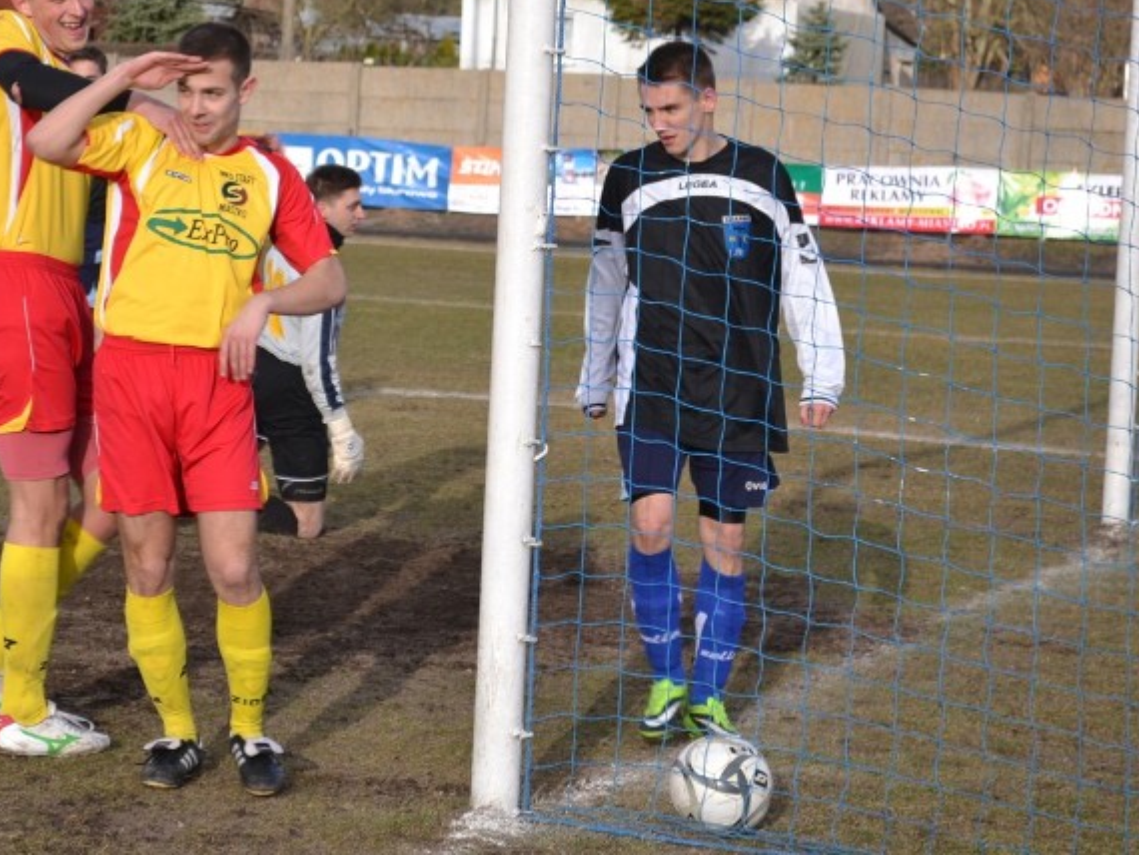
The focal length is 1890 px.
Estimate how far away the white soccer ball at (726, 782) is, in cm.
460.9
